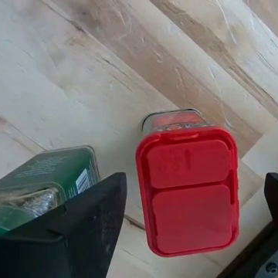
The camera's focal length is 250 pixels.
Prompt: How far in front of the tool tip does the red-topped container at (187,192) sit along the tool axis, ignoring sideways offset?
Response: Around 0.6 centimeters

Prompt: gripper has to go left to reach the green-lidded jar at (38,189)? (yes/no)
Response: Yes

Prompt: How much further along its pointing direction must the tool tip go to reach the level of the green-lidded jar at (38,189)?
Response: Around 0.5 centimeters

